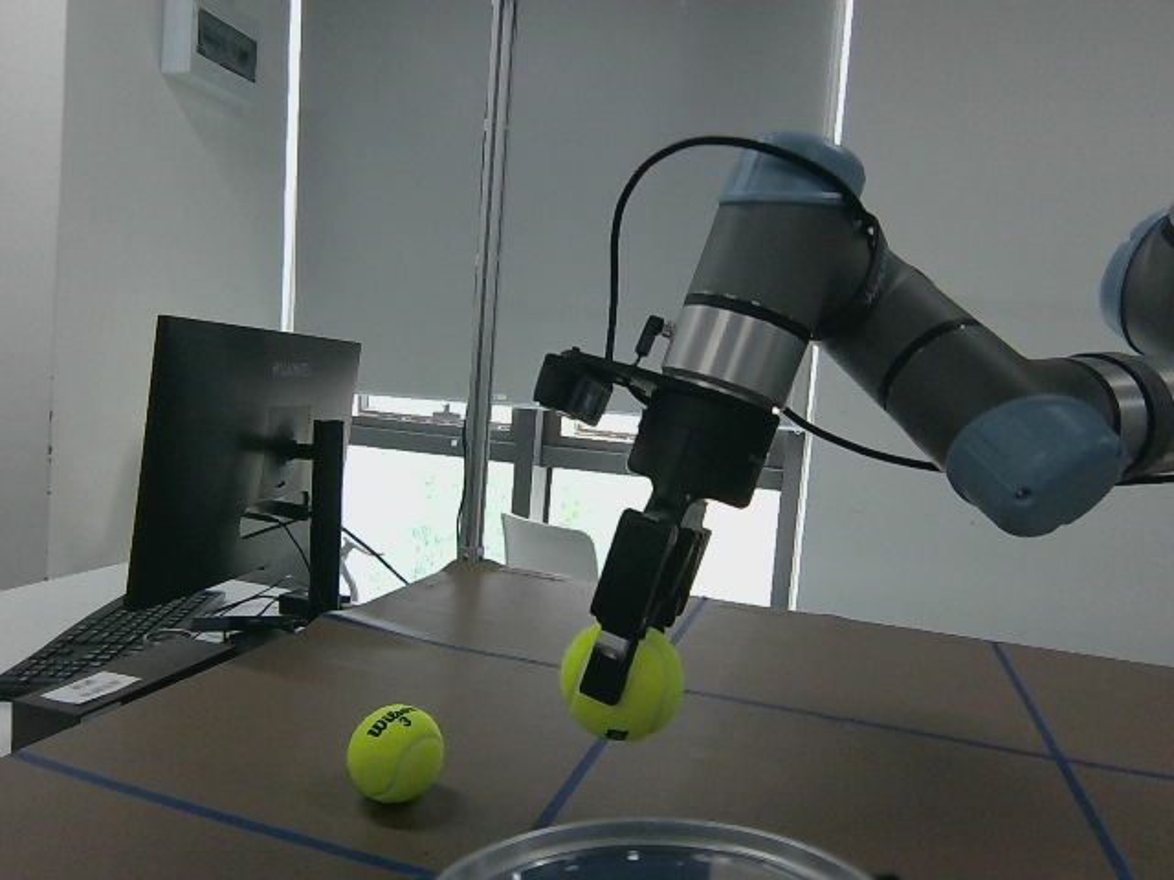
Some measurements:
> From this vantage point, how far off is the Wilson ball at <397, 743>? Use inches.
around 23.5 in
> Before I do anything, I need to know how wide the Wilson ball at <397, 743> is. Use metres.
around 0.067 m
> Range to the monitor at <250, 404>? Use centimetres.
around 104.8 cm
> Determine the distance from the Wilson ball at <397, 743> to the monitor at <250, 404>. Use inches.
around 23.3 in
